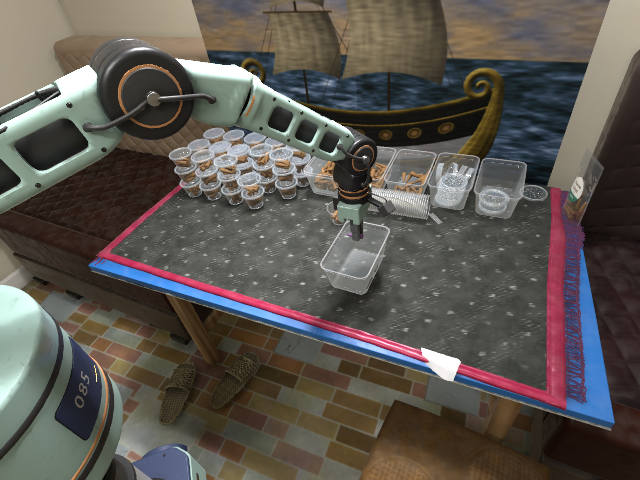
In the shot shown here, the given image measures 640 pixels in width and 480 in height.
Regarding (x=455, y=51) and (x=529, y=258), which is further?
(x=455, y=51)

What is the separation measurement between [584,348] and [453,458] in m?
0.36

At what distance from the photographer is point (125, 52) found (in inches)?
16.40

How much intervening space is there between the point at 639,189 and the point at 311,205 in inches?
39.41

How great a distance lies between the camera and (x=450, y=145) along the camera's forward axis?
1139mm

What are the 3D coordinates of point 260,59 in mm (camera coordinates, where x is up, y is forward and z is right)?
(573, 1226, -189)

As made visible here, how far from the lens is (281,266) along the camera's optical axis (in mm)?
979

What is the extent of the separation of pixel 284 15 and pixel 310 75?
0.17 metres

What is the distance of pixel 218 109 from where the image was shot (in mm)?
513

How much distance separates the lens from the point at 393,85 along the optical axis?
1095 mm

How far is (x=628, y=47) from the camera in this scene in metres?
1.11

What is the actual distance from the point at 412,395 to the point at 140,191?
4.984ft

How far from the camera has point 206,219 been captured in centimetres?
116.1

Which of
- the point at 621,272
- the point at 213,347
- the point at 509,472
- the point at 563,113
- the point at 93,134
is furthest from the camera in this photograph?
the point at 213,347

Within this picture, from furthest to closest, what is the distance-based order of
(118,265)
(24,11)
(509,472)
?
(24,11)
(118,265)
(509,472)

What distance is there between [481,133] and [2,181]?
1.06m

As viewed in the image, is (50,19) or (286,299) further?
(50,19)

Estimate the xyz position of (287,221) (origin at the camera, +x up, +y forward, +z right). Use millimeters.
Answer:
(53, 1109, -93)

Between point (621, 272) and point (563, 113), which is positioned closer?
point (563, 113)

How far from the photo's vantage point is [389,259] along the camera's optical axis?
3.130 feet

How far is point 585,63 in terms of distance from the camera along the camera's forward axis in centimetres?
87.0

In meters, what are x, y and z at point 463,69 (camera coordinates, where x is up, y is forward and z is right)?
(0.436, 0.988, 0.367)

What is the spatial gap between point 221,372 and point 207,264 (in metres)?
0.73
